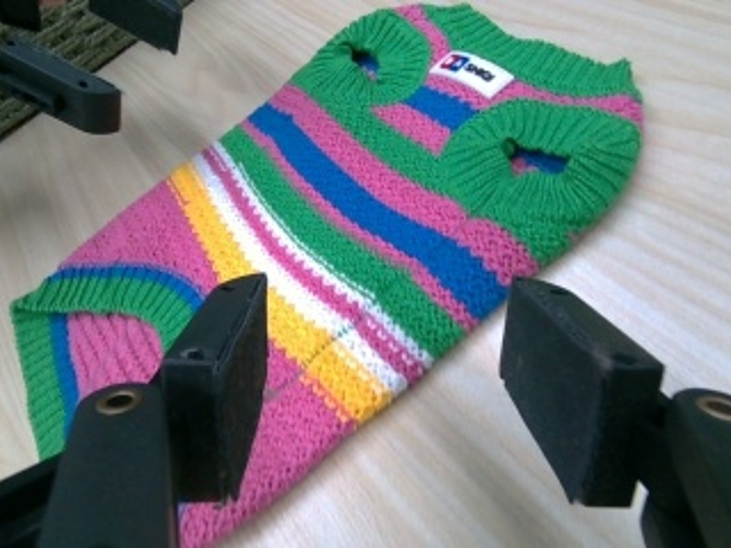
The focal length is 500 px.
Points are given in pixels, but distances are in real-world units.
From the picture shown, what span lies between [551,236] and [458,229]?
0.098 feet

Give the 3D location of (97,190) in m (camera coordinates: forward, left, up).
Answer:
(0.268, 0.150, 0.047)

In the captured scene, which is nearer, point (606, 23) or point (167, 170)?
point (606, 23)

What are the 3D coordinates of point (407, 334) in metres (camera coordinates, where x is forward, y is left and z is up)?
(0.159, -0.013, -0.019)

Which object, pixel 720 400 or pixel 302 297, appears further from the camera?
pixel 302 297

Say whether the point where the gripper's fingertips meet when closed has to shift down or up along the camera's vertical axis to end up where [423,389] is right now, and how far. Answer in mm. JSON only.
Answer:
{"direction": "down", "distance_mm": 30}

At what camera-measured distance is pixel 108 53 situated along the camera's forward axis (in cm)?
33.9

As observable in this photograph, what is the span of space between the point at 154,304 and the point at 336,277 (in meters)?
0.081

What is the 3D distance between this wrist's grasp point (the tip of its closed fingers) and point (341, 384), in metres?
0.054

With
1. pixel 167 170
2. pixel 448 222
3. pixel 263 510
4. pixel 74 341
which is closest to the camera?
pixel 263 510

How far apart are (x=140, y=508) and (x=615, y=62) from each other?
21.2 centimetres

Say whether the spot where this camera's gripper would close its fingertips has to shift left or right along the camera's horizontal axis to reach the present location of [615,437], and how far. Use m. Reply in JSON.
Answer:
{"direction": "right", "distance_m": 0.033}

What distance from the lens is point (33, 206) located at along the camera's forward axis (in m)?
0.281

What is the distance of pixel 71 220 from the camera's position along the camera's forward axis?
0.262 meters

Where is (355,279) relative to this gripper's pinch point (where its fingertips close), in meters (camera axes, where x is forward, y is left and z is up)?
(0.062, 0.006, 0.004)

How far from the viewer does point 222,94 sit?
0.278 meters

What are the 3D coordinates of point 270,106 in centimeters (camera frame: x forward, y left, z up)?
(24.5, 4.8, 8.4)

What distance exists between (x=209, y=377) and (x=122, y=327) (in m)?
0.161

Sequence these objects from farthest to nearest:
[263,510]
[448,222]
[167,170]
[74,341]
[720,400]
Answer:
[167,170], [74,341], [448,222], [263,510], [720,400]

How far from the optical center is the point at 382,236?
0.183 metres

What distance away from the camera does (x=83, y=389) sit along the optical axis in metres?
0.193

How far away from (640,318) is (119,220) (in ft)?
0.718

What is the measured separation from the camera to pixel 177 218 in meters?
0.222

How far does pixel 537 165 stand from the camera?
183 millimetres

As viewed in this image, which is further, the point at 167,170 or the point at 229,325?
the point at 167,170

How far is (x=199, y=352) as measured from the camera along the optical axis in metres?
0.070

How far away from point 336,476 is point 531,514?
5.6 cm
